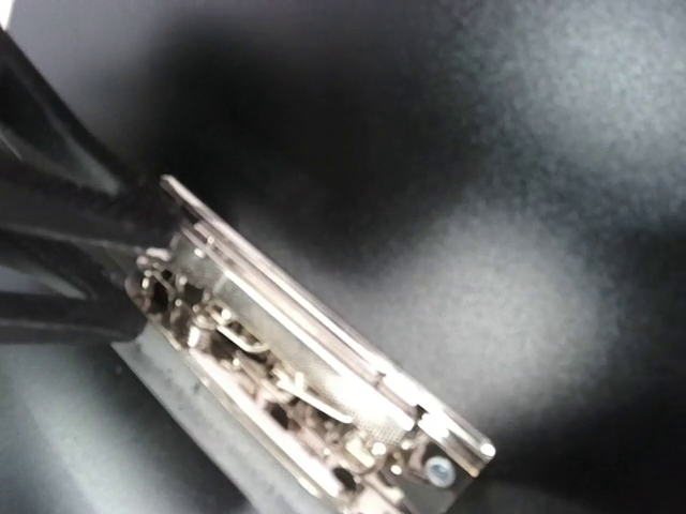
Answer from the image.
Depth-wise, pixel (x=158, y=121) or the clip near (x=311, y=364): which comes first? the clip near (x=311, y=364)
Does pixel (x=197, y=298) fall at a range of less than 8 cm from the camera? no
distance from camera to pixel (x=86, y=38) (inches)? around 6.3 in
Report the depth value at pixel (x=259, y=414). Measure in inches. around 5.1 in
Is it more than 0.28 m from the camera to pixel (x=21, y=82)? no
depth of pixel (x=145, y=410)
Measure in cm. around 14.7 cm
